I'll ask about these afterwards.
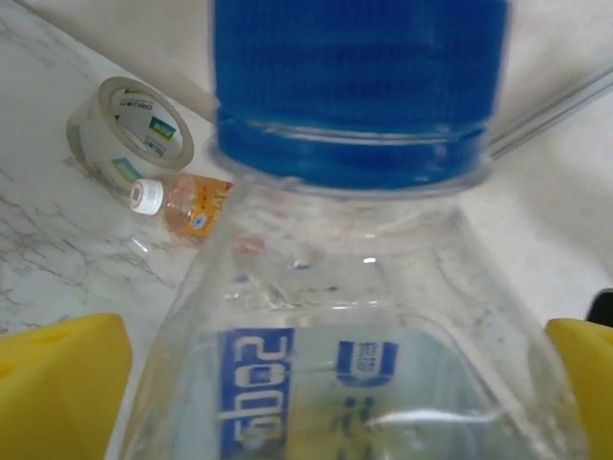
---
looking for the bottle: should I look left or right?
left
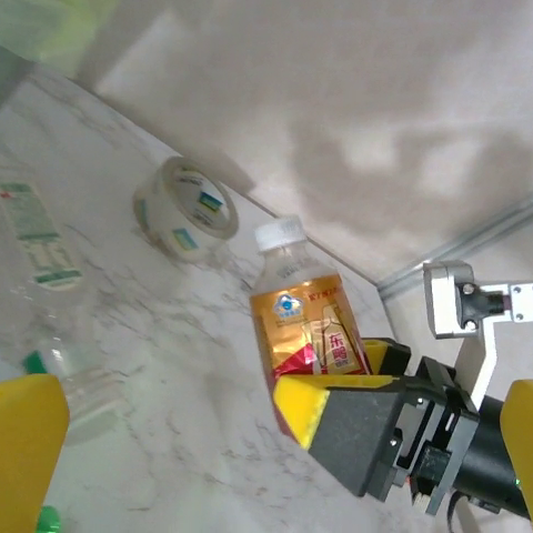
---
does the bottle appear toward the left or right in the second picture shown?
left
